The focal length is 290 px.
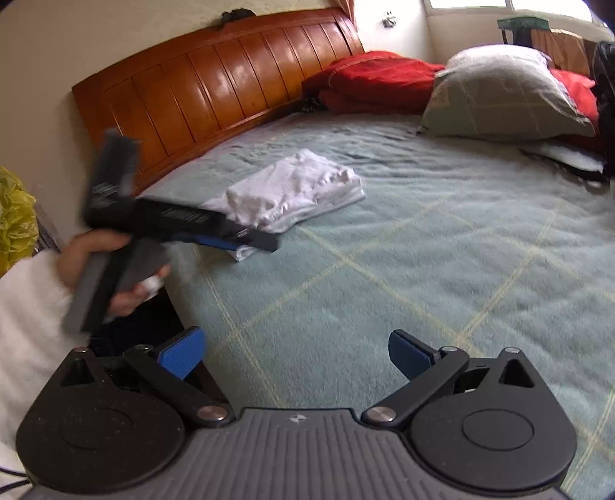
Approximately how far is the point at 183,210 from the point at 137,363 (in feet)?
0.465

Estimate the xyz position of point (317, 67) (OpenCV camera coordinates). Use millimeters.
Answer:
(90, -996, 1199)

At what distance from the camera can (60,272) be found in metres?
0.195

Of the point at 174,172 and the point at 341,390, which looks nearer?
the point at 341,390

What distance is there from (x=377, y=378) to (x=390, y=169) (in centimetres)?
40.5

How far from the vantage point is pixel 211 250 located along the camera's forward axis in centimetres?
42.6

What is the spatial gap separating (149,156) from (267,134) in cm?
47.0

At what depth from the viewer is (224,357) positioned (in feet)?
0.896

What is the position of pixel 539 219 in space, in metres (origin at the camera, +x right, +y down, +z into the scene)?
(0.318, -0.059, 0.276)

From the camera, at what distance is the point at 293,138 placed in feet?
2.731

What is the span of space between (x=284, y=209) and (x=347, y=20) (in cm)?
157.8

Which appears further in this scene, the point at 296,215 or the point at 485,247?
the point at 296,215

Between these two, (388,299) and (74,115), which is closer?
(388,299)

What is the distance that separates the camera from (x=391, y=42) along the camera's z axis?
154.1cm

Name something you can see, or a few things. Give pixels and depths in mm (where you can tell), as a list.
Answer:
- yellow plastic bag (14, 215)
- fluffy white sleeve (27, 319)
- wooden headboard (215, 81): 985 mm

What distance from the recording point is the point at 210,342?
0.965ft

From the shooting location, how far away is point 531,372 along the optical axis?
0.206 feet

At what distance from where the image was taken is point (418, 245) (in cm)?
31.0
